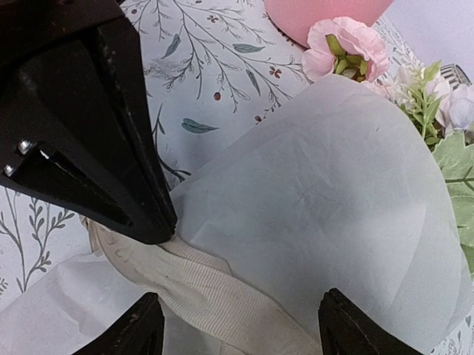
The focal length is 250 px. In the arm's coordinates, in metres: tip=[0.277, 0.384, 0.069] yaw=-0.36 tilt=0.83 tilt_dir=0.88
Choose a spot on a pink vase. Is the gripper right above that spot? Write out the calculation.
Pink vase: at (293, 16)
Where the gripper would land: (241, 304)
Gap right in the picture ~ 0.072 m
Gap up in the picture ~ 0.241 m
Picture right, in the arm's axes = (cos(yaw), sin(yaw)) = (cos(-0.36), sin(-0.36)) = (0.936, -0.352)
Picture up, in the arm's axes = (-sin(yaw), cos(yaw)) = (0.352, 0.936)
Move = gap right * picture right + gap up * picture up = 0.072 * (0.936, -0.352) + 0.241 * (0.352, 0.936) = (0.152, 0.200) m
New position = tip + move = (0.277, 0.384) + (0.152, 0.200) = (0.429, 0.584) m
Length of the move = sqrt(0.152**2 + 0.200**2) = 0.251 m
Lined up (within 0.02 m)? 0.251 >= 0.02, so no
